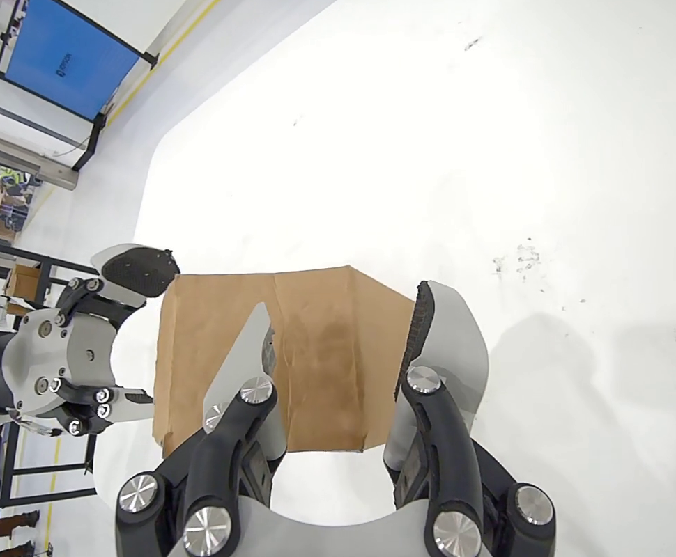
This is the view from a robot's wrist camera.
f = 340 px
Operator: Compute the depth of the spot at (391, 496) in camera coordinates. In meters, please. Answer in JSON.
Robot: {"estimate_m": 0.19}
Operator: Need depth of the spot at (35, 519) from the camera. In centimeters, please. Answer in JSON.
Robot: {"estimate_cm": 243}
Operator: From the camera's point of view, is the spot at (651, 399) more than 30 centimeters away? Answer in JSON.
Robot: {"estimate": false}
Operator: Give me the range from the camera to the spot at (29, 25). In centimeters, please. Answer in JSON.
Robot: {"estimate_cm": 242}
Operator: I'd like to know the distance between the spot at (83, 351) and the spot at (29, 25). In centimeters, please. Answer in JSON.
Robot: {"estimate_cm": 354}
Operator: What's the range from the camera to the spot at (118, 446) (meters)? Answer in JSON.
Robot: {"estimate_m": 0.44}
